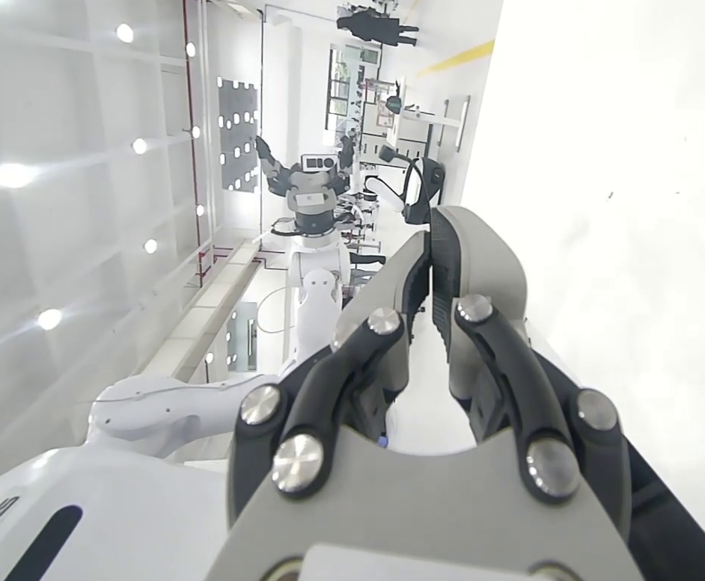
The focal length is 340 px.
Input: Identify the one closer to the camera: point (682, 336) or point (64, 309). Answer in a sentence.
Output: The nearer one is point (682, 336).
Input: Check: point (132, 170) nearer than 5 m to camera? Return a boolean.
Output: false
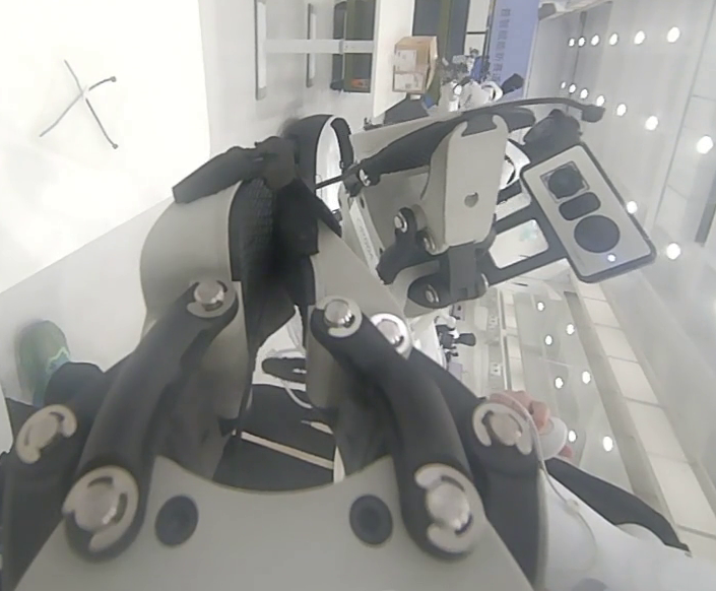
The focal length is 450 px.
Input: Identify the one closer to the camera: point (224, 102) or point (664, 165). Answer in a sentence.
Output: The nearer one is point (224, 102).
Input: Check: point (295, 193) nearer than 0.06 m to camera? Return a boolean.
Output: false
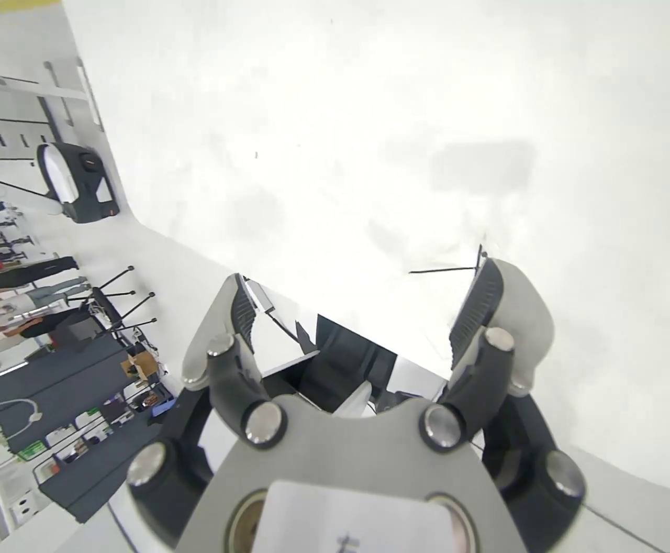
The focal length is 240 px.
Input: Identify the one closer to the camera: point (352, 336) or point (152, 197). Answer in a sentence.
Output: The nearer one is point (152, 197).
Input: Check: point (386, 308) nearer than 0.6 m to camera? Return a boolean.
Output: true
